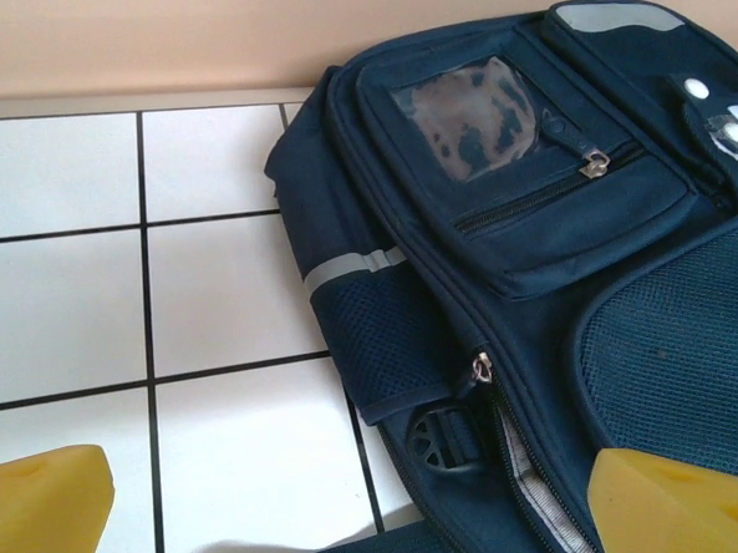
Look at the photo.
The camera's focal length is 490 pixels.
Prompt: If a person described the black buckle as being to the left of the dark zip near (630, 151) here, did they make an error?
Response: no

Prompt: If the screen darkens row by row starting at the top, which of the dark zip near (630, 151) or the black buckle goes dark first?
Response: the dark zip

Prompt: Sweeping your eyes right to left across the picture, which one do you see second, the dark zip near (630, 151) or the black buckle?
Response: the black buckle

